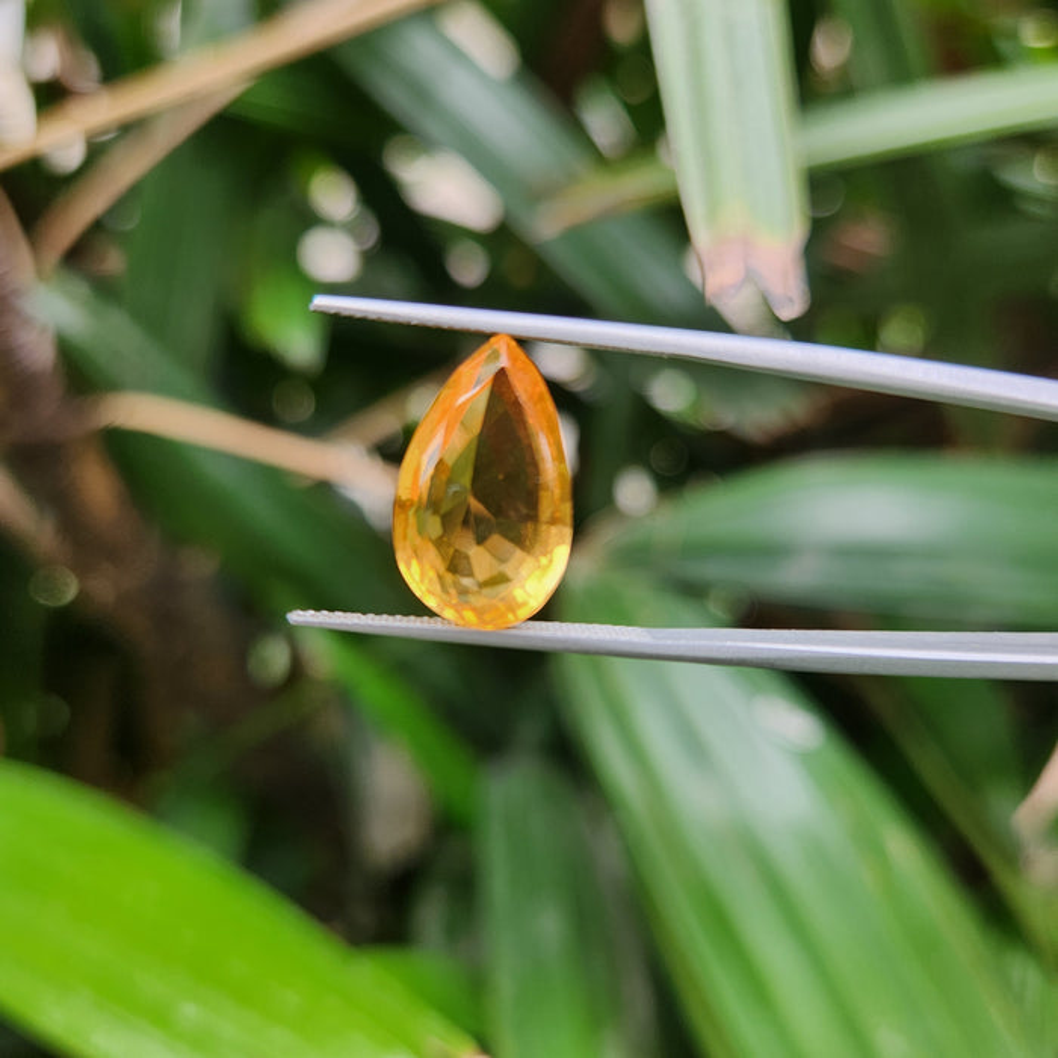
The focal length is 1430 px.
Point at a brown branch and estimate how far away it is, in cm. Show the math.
Location: (118, 176)
Endpoints: (34, 250), (241, 85)
Size in the image = sqrt((241 - 34)^2 + (250 - 85)^2) = 265 px
Actual size: about 4.5 cm
Depth = focal length * actual size / size in the image = 1430 * 4.5 / 265 = 24.3 cm
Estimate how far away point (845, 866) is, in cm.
19.1
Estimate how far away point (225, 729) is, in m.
0.274
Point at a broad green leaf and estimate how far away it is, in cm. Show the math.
Location: (534, 173)
Endpoints: (384, 27), (774, 426)
Size in the image = sqrt((774 - 384)^2 + (426 - 27)^2) = 558 px
Actual size: about 9.1 cm
Depth = focal length * actual size / size in the image = 1430 * 9.1 / 558 = 23.3 cm
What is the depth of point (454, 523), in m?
0.145
